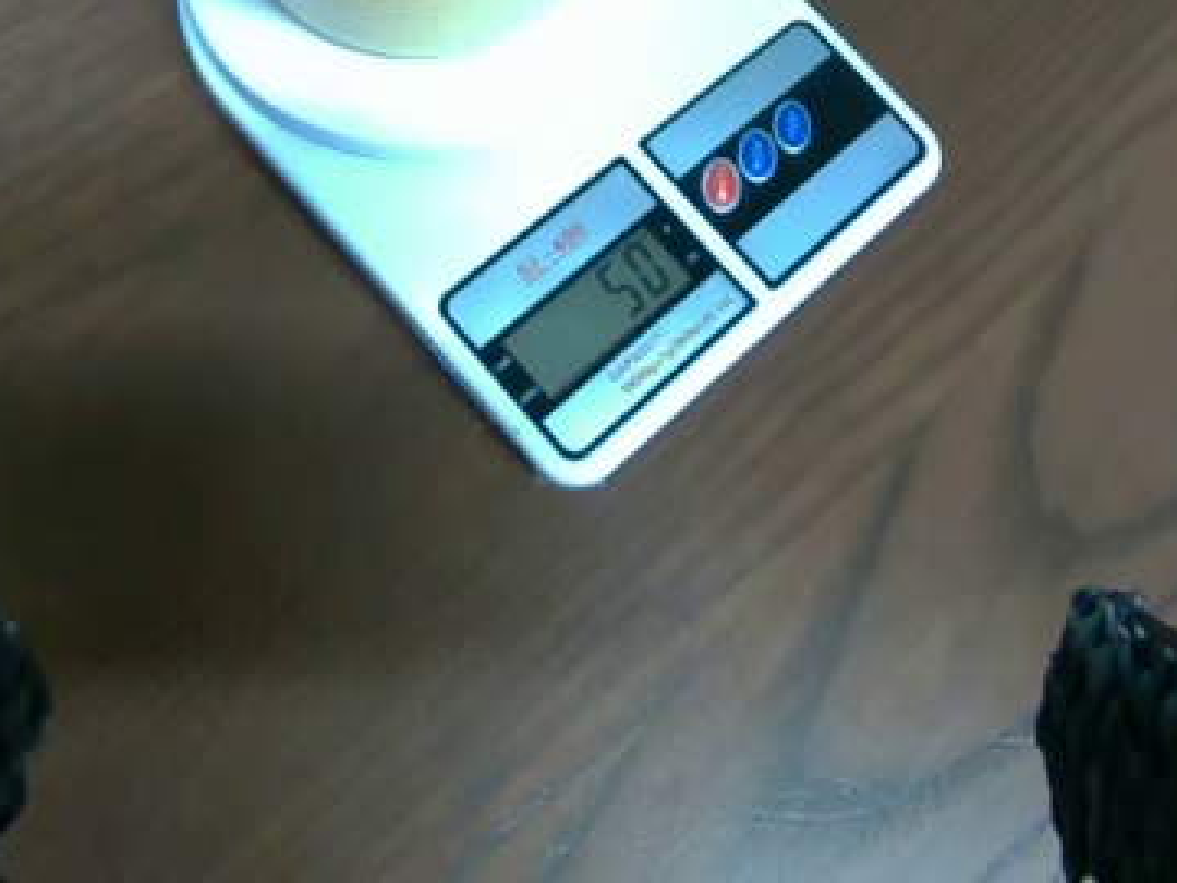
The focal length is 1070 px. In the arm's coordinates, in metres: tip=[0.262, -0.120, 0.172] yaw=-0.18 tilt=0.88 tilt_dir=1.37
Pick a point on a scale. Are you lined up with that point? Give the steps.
Scale: at (603, 184)
Going straight down, the gripper lands at: (527, 736)
Error right in the picture ≈ 0.018 m
Error up in the picture ≈ 0.139 m
Picture right, in the arm's axes = (cos(yaw), sin(yaw)) = (cos(-0.18), sin(-0.18)) = (0.984, -0.179)
Picture up, in the arm's axes = (-sin(yaw), cos(yaw)) = (0.179, 0.984)
Move = error right × picture right + error up × picture up = 0.018 × (0.984, -0.179) + 0.139 × (0.179, 0.984) = (0.043, 0.134) m
New position = tip + move = (0.262, -0.120) + (0.043, 0.134) = (0.305, 0.014) m
Distance to move = √(0.043² + 0.134²) = 0.141 m
Lined up (within 0.02 m)? 0.141 ≥ 0.02, so no
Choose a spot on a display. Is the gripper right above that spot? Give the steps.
Display: at (632, 282)
Going straight down, the gripper lands at: (527, 736)
Error right in the picture ≈ 0.025 m
Error up in the picture ≈ 0.111 m
Picture right, in the arm's axes = (cos(yaw), sin(yaw)) = (cos(-0.18), sin(-0.18)) = (0.984, -0.179)
Picture up, in the arm's axes = (-sin(yaw), cos(yaw)) = (0.179, 0.984)
Move = error right × picture right + error up × picture up = 0.025 × (0.984, -0.179) + 0.111 × (0.179, 0.984) = (0.044, 0.105) m
New position = tip + move = (0.262, -0.120) + (0.044, 0.105) = (0.306, -0.015) m
Distance to move = √(0.044² + 0.105²) = 0.114 m
Lined up (within 0.02 m)? 0.114 ≥ 0.02, so no
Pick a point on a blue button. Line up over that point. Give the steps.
Blue button: at (792, 119)
Going straight down, the gripper lands at: (527, 736)
Error right in the picture ≈ 0.072 m
Error up in the picture ≈ 0.163 m
Picture right, in the arm's axes = (cos(yaw), sin(yaw)) = (cos(-0.18), sin(-0.18)) = (0.984, -0.179)
Picture up, in the arm's axes = (-sin(yaw), cos(yaw)) = (0.179, 0.984)
Move = error right × picture right + error up × picture up = 0.072 × (0.984, -0.179) + 0.163 × (0.179, 0.984) = (0.100, 0.148) m
New position = tip + move = (0.262, -0.120) + (0.100, 0.148) = (0.362, 0.028) m
Distance to move = √(0.100² + 0.148²) = 0.179 m
Lined up to begin with (within 0.02 m)? 0.179 ≥ 0.02, so no
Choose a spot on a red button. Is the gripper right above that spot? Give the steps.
Red button: at (720, 174)
Going straight down, the gripper lands at: (527, 736)
Error right in the picture ≈ 0.051 m
Error up in the picture ≈ 0.144 m
Picture right, in the arm's axes = (cos(yaw), sin(yaw)) = (cos(-0.18), sin(-0.18)) = (0.984, -0.179)
Picture up, in the arm's axes = (-sin(yaw), cos(yaw)) = (0.179, 0.984)
Move = error right × picture right + error up × picture up = 0.051 × (0.984, -0.179) + 0.144 × (0.179, 0.984) = (0.076, 0.133) m
New position = tip + move = (0.262, -0.120) + (0.076, 0.133) = (0.338, 0.013) m
Distance to move = √(0.076² + 0.133²) = 0.153 m
Lined up (within 0.02 m)? 0.153 ≥ 0.02, so no
